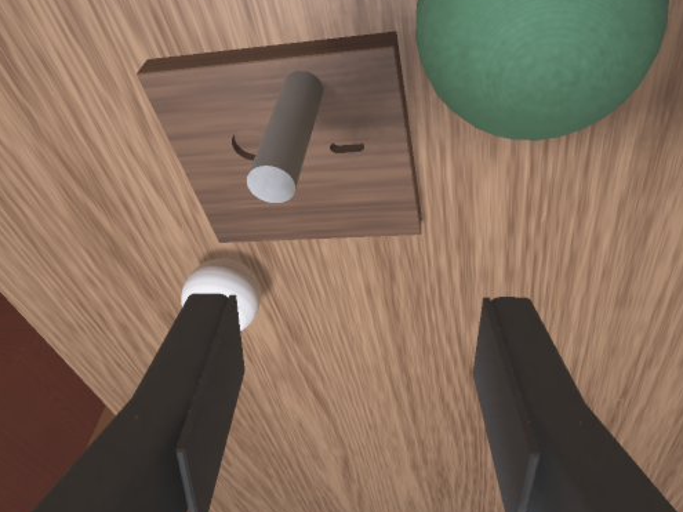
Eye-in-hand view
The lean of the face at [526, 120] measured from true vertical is 67 degrees.
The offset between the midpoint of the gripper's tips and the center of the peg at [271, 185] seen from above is 3.3 centimetres.
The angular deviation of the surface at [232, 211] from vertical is 90 degrees.
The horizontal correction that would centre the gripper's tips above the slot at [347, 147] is 3.6 centimetres.
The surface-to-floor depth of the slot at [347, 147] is 0.5 centimetres.
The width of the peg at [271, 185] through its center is 1.5 centimetres.
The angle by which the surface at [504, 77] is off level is 22 degrees.
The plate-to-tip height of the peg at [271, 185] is 5.4 centimetres.
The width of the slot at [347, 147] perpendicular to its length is 0.5 centimetres.
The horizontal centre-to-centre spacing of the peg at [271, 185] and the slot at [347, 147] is 3.0 centimetres.
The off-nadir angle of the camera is 49 degrees.
